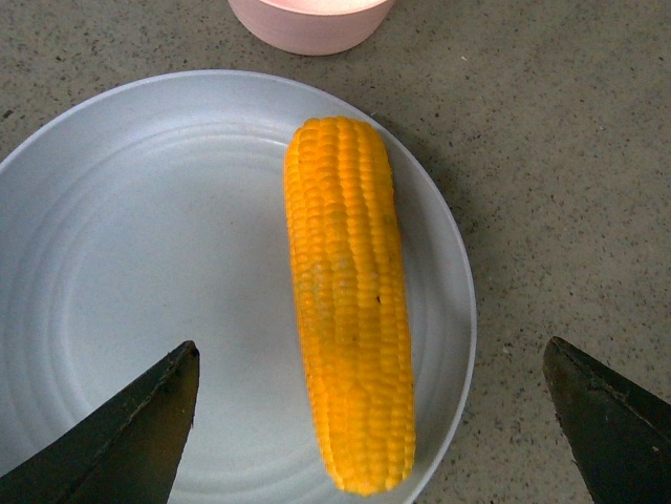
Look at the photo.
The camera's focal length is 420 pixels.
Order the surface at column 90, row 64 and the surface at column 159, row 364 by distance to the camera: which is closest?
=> The surface at column 159, row 364.
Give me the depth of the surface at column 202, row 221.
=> 21.0 centimetres.
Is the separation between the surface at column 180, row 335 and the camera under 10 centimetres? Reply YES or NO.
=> NO.
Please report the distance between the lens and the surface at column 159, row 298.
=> 19.8 centimetres.
